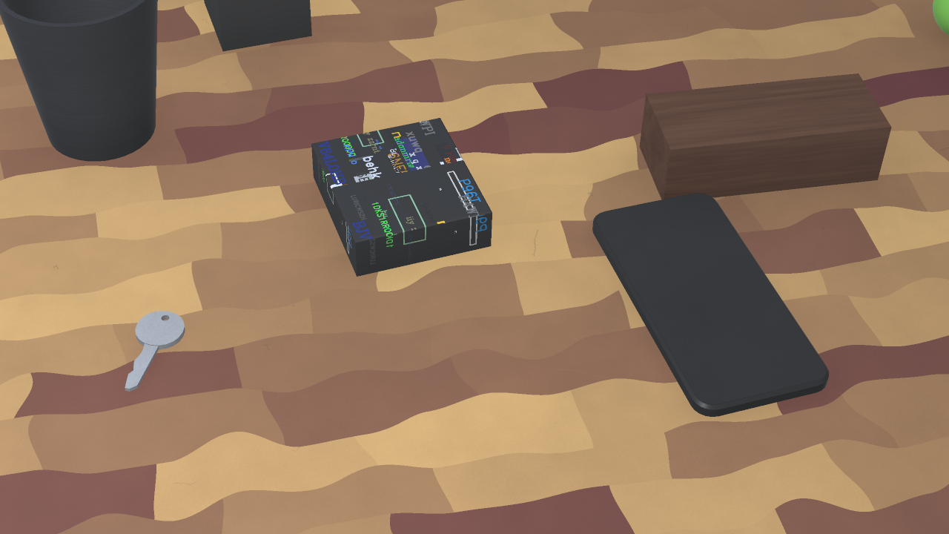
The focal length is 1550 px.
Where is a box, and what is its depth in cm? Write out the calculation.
Pixel: (400, 196)
Edge pixels: (329, 211), (473, 178)
Size in the image = √((473 − 329)² + (211 − 178)²) = 148 px
Actual size ≈ 7.8 cm
Depth = focal length × actual size / size in the image = 1550 × 7.8 / 148 = 81.7 cm
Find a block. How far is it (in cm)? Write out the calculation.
Pixel: (764, 136)
Edge pixels: (641, 149), (889, 125)
Size in the image = √((889 − 641)² + (149 − 125)²) = 249 px
Actual size ≈ 13.6 cm
Depth = focal length × actual size / size in the image = 1550 × 13.6 / 249 = 84.7 cm
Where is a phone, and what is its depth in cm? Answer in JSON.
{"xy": [709, 305], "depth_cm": 78.0}
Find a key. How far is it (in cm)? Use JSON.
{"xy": [153, 341], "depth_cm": 76.0}
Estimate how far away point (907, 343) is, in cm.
77.5
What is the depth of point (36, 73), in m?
0.820
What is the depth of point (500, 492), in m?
0.700
